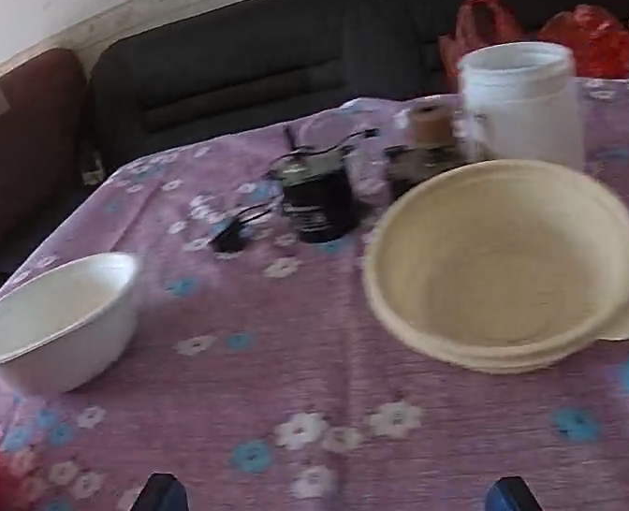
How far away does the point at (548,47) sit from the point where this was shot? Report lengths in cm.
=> 38.6
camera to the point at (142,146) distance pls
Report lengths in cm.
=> 161.8
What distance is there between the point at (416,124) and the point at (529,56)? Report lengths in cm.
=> 11.7
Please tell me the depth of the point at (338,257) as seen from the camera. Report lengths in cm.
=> 42.0
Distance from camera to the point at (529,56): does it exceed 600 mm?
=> No.
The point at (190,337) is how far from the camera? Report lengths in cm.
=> 38.8
